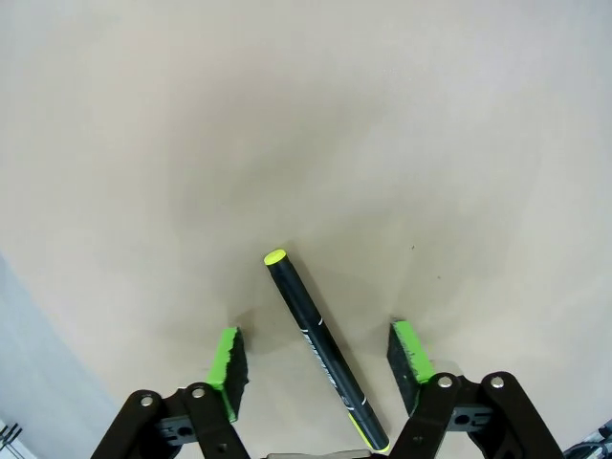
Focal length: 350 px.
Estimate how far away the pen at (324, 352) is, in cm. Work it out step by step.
Physical span: about 1.0 cm
Opposite edges: (317, 357), (337, 346)
Span in the image = sqrt((337 - 317)^2 + (357 - 346)^2) = 23 px
Depth = focal length * physical span / span in the image = 350 * 1.0 / 23 = 15.2 cm
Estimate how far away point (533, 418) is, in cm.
7.1
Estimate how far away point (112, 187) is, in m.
0.136
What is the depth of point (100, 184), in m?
0.136
